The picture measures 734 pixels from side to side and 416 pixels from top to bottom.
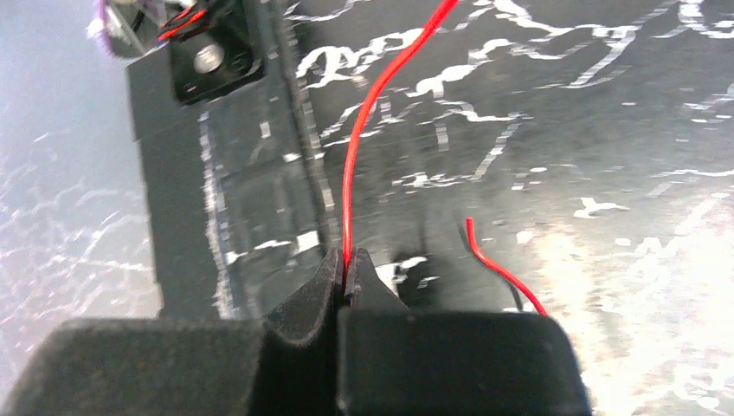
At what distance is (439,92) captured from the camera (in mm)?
211

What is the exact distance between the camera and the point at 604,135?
7.21 inches

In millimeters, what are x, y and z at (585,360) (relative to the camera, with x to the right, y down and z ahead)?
(100, 68, 171)

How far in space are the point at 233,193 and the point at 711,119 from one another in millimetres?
258

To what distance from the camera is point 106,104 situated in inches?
11.32

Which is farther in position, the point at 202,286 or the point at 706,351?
the point at 202,286

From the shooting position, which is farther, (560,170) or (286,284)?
(286,284)

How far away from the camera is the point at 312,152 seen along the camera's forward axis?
230 millimetres

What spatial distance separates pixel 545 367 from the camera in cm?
3.2

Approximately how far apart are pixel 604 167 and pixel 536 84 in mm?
55

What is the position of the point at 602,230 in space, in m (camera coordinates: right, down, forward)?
(0.112, 0.009, 0.177)

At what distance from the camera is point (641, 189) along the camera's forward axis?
175 millimetres

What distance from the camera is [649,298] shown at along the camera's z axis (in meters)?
0.17

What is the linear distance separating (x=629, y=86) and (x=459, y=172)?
0.301 feet

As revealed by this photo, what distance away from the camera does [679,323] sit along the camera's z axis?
0.535 ft

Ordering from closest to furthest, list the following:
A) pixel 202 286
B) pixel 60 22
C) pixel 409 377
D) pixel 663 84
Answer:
1. pixel 409 377
2. pixel 663 84
3. pixel 202 286
4. pixel 60 22

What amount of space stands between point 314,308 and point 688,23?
22.3 centimetres
